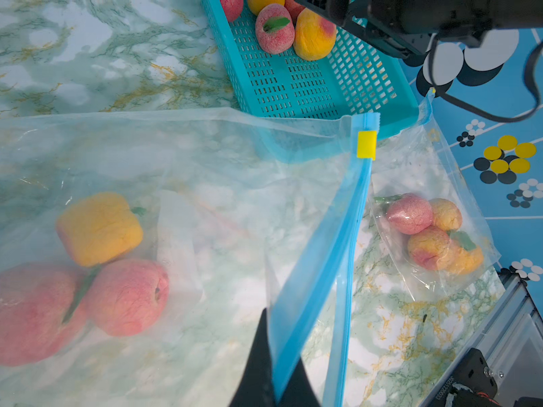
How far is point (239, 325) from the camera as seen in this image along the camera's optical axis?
0.945 ft

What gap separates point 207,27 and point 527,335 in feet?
2.707

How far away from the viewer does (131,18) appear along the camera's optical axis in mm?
312

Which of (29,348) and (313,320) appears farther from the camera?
(29,348)

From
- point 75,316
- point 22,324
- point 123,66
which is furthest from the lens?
point 123,66

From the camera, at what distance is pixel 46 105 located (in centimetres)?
25.7

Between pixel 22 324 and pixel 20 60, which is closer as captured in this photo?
pixel 22 324

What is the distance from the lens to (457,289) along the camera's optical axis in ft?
1.157

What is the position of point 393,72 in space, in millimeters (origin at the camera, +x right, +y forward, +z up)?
(187, 342, 189)

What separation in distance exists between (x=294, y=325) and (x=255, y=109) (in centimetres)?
20.6

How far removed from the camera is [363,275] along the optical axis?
371 mm

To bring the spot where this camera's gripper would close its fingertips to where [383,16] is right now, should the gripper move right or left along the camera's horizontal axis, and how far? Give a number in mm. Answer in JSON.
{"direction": "right", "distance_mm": 80}

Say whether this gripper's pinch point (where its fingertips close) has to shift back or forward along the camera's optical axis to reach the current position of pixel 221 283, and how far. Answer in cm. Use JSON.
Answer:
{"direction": "forward", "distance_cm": 19.1}

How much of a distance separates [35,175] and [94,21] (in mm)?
208

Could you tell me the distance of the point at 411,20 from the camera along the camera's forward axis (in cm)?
15.0

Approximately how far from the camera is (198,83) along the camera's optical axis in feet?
1.082

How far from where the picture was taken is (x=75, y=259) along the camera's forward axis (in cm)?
23.7

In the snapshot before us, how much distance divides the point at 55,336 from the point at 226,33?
326 millimetres

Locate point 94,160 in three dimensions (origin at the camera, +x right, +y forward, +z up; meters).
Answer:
(-0.208, 0.264, 0.048)

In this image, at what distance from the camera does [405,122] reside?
1.052ft

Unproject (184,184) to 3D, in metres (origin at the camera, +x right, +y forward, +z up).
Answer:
(-0.113, 0.295, 0.024)

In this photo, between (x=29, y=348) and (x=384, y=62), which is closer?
(x=29, y=348)

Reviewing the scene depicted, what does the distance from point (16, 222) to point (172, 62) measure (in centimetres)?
25.6

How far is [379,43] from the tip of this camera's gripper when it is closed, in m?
0.206

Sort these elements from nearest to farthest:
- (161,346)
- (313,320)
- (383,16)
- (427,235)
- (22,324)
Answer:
(313,320) < (383,16) < (22,324) < (161,346) < (427,235)

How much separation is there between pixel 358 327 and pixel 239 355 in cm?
18.0

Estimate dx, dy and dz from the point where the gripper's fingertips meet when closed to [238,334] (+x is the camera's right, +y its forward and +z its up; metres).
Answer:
(-0.040, 0.188, -0.104)
